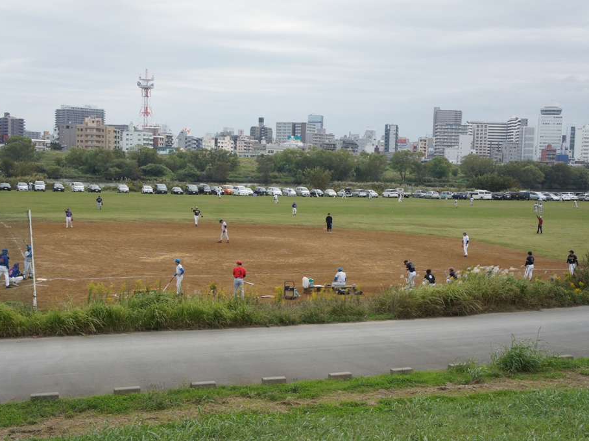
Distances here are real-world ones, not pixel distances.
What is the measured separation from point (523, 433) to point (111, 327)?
10116 mm

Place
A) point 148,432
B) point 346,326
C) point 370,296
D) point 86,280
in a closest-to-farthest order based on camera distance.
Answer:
1. point 148,432
2. point 346,326
3. point 370,296
4. point 86,280

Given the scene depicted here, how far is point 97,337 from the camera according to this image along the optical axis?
14.0 m

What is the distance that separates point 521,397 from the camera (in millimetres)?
9587

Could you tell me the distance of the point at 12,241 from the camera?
83.1ft

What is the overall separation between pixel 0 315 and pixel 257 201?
6292 cm

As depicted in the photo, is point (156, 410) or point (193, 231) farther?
point (193, 231)

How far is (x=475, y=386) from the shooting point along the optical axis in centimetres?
1079

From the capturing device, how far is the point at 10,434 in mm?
8465

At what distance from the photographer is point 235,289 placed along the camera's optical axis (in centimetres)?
2007

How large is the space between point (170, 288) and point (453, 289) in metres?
10.7

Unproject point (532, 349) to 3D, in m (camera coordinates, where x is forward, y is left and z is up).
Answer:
(13.32, -5.51, -2.98)

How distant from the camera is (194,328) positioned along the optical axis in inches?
590

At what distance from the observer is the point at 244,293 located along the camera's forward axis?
19.3 meters

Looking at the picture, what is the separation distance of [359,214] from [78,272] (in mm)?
36250

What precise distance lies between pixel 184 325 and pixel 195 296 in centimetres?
163

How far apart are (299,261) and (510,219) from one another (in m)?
34.8

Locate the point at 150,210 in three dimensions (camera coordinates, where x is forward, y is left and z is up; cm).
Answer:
(5577, 1385, 93)

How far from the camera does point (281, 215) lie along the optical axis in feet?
179

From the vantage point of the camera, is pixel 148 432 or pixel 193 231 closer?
pixel 148 432

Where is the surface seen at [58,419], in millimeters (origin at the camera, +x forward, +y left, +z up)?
(9077, 3685, -3105)

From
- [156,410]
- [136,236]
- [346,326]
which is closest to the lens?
[156,410]

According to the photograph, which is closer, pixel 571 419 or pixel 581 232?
pixel 571 419
